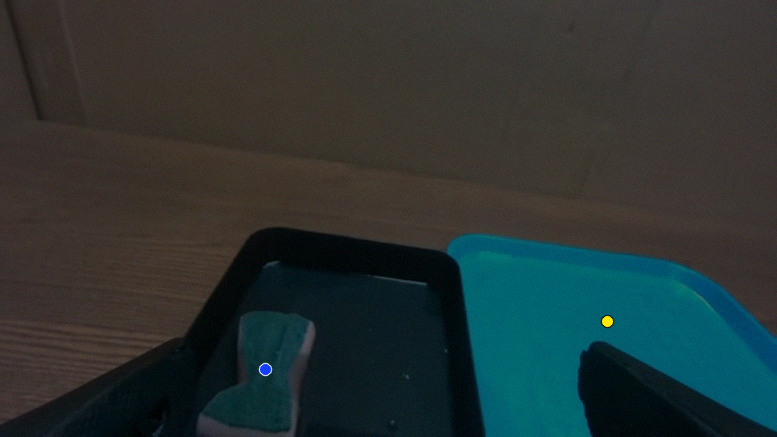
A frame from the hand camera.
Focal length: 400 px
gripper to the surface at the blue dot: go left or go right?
left
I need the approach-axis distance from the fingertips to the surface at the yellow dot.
22 centimeters
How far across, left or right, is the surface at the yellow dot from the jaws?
21 centimeters to the right
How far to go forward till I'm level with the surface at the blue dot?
11 centimeters
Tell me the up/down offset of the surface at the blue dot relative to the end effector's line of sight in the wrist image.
12 centimeters down
